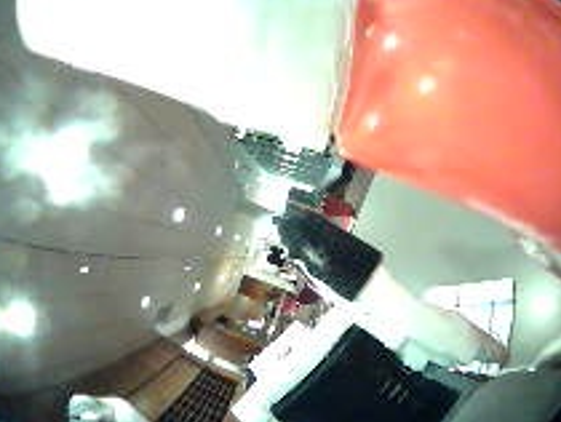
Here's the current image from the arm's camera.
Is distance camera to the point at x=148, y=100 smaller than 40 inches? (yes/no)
no
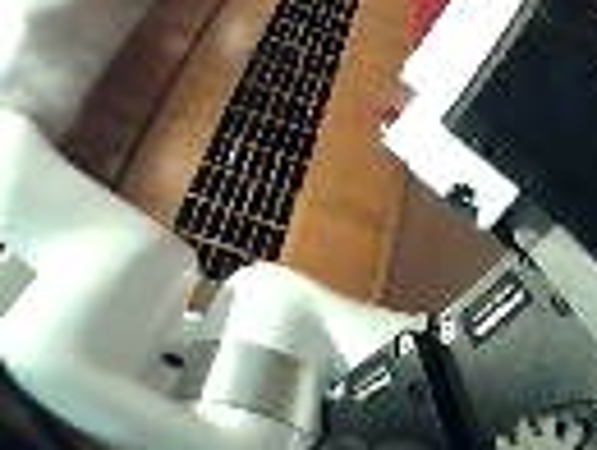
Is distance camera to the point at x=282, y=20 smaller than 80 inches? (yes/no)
no
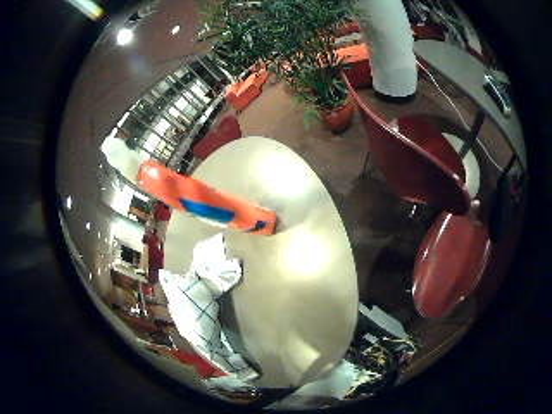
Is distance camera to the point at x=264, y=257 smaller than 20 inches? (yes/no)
yes
